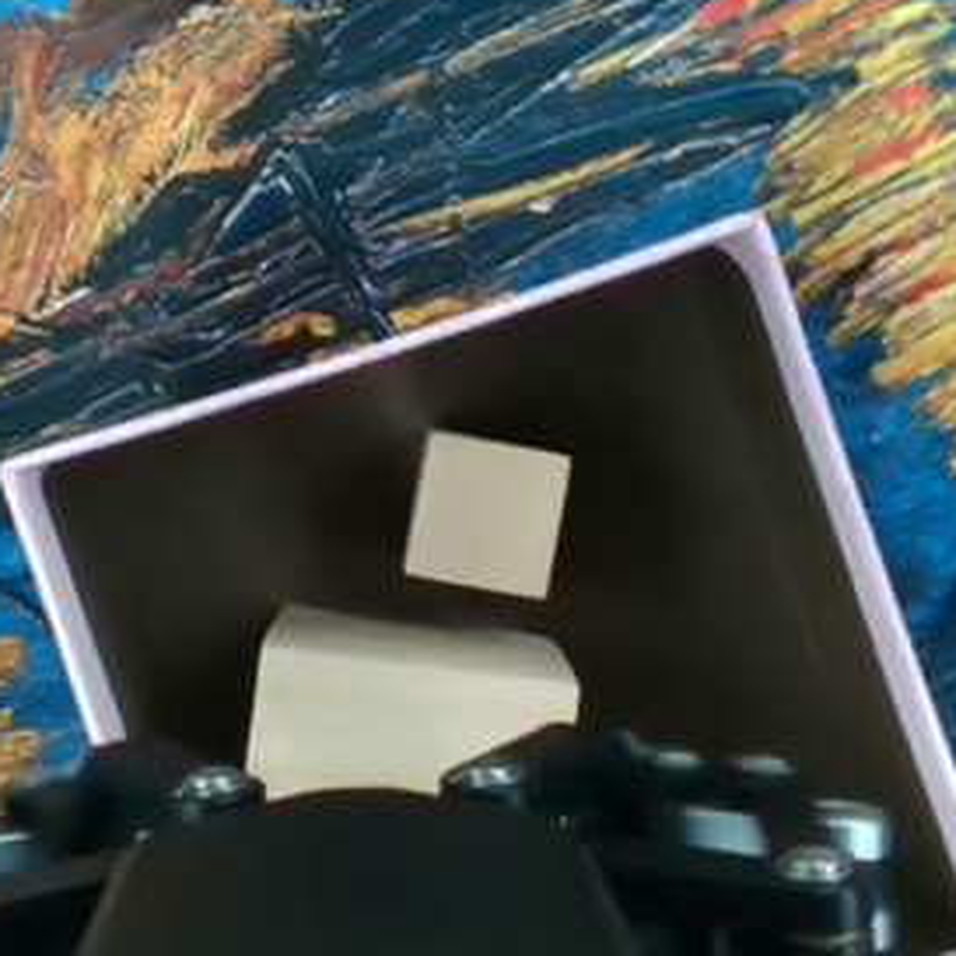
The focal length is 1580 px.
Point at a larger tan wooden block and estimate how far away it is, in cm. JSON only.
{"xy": [393, 698], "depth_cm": 30.0}
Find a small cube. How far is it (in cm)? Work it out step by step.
Pixel: (495, 485)
Edge pixels: (474, 588), (500, 447)
Apparent span = sqrt((500 - 474)^2 + (588 - 447)^2) = 143 px
Physical span: about 3.0 cm
Depth = focal length * physical span / apparent span = 1580 * 3.0 / 143 = 33.1 cm
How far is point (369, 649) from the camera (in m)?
0.311
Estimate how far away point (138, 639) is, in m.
0.333
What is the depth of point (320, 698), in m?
0.300
